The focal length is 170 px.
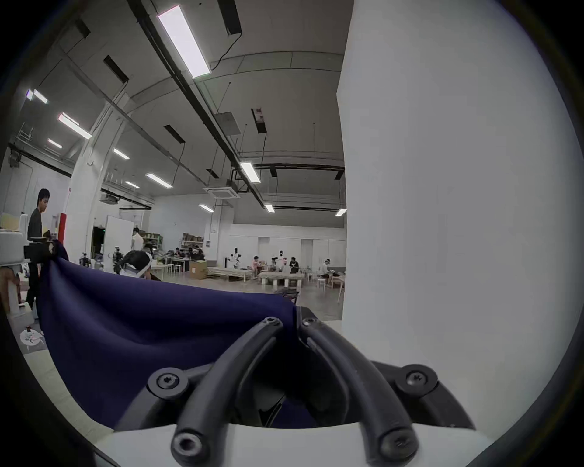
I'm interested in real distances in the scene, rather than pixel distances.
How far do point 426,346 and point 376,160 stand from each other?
0.82 meters

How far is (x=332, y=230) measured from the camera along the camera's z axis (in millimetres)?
9311

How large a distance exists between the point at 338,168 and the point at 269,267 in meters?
6.19

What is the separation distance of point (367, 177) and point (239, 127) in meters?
5.62

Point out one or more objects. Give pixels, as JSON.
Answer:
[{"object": "white pillar", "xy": [442, 190]}]

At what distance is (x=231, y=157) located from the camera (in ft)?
12.76

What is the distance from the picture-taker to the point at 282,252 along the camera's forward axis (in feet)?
29.54

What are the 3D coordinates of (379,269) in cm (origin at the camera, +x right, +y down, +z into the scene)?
(40.0, 16.4, 71.8)

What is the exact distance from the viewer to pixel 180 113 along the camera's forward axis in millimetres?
3782

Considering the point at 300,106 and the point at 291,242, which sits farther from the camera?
the point at 291,242

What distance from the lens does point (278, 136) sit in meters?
5.42

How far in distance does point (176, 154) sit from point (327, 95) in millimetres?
6533

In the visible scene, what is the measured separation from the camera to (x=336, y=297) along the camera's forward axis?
5.43m

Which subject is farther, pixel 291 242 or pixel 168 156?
pixel 291 242

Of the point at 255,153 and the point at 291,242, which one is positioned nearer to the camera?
the point at 255,153

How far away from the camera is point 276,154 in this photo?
6.38 metres

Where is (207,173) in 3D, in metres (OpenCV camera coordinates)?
(-4.360, -3.151, 7.937)

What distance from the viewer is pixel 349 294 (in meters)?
1.10
